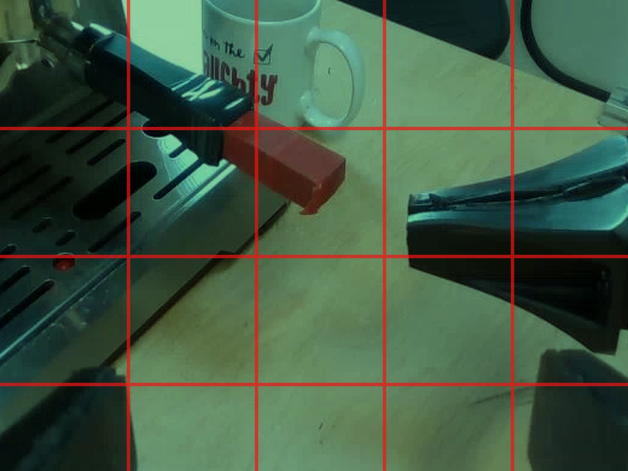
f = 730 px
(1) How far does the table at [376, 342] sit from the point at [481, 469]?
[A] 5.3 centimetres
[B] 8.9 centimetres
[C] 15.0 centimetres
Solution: [B]
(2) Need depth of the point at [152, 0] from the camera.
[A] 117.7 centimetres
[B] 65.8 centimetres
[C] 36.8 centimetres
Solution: [B]
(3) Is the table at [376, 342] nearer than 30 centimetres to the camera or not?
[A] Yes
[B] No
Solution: [B]
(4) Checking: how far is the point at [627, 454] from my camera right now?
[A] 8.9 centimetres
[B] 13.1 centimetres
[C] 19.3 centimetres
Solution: [A]
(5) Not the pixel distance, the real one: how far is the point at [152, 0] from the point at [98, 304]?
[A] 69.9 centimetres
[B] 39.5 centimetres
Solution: [B]
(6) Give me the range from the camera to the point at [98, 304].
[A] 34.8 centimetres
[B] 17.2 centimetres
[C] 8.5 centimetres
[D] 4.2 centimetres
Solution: [A]
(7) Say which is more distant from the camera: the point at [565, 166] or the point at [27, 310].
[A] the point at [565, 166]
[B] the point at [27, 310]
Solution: [B]
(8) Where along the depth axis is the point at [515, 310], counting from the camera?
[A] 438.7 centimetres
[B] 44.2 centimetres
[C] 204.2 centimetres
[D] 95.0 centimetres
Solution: [B]
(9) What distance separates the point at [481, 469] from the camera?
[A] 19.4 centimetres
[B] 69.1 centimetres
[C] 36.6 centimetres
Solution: [C]
